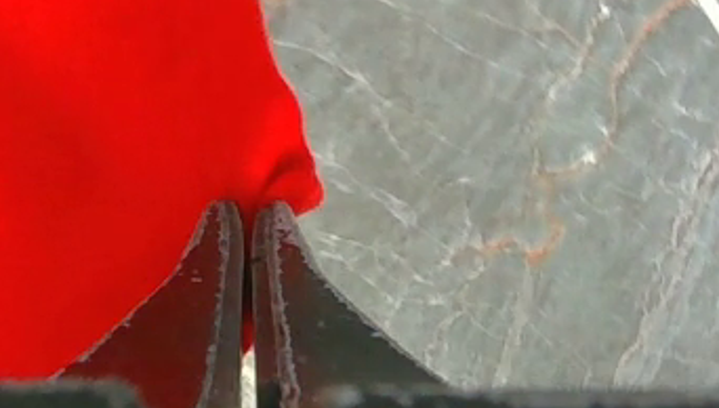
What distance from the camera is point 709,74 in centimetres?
27.0

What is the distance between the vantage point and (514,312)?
0.250 meters

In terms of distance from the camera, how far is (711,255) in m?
0.277

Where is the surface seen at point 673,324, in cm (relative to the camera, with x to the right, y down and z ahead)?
(8.9, 3.4, 27.4)

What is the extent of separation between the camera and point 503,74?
0.241m

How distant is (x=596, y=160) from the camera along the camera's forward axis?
0.256 meters

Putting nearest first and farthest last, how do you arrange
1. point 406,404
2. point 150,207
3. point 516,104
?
point 406,404, point 150,207, point 516,104

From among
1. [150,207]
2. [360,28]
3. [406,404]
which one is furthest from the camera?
[360,28]

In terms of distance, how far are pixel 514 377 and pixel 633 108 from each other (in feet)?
0.266

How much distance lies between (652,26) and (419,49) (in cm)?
7.4

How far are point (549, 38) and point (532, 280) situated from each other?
6.5 centimetres

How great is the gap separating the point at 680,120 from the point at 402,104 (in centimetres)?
8.8

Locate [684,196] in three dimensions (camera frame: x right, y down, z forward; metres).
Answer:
(0.092, -0.003, 0.271)

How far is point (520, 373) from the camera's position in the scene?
0.253m

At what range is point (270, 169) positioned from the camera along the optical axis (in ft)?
0.692

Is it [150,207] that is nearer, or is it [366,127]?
[150,207]

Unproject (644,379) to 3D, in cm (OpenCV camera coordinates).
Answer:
(7.9, 4.9, 27.2)

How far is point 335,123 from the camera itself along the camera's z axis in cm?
22.2

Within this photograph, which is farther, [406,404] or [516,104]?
[516,104]

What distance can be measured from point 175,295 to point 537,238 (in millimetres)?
163

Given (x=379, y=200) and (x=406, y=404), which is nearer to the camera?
(x=406, y=404)

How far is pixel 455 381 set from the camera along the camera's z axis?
243mm

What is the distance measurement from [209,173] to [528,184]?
0.090 m
